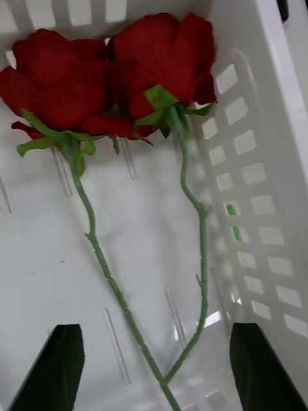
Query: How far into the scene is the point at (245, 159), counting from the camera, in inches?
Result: 7.7
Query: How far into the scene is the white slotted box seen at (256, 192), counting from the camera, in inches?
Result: 7.7
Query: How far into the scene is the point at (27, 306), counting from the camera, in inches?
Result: 8.2
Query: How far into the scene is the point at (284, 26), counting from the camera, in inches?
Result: 11.3
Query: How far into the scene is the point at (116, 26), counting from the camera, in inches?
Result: 7.3
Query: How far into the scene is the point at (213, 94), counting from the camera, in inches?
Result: 7.7
